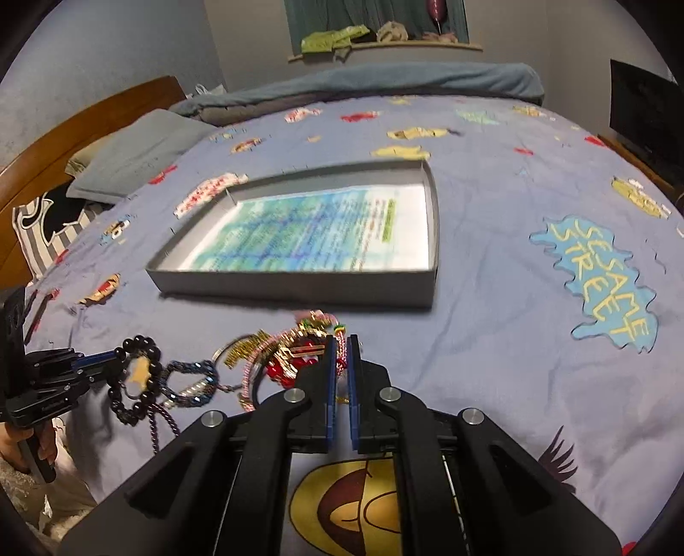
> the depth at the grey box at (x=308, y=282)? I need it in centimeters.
17.8
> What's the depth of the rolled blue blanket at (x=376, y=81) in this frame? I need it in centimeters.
87.3
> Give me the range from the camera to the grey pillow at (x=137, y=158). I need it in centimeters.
70.5
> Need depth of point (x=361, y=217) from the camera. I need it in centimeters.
26.7
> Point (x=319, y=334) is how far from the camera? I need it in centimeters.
16.5
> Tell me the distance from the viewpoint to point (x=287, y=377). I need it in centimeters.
14.7
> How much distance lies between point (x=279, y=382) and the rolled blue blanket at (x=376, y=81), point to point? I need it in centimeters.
117.3
